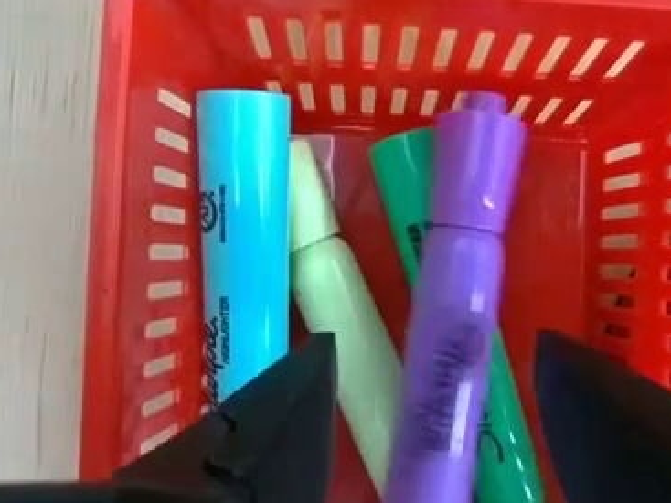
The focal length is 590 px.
What is the separation between the fingertips and the red bin at (165, 218) in cm? Answer in a sentence. -> The distance from the fingertips to the red bin at (165, 218) is 5.7 centimeters.
How far forward is the purple marker at (448, 344), measured from the fingertips along where the gripper points in cm? Answer in a sentence. -> Along the tool axis, the purple marker at (448, 344) sits beyond the tool tip by 0.9 centimeters.
Measure how far the green marker at (494, 436) is from the gripper's fingertips. Report lengths in cm. Answer in a sentence. -> The straight-line distance between the gripper tips and the green marker at (494, 436) is 3.6 centimeters.
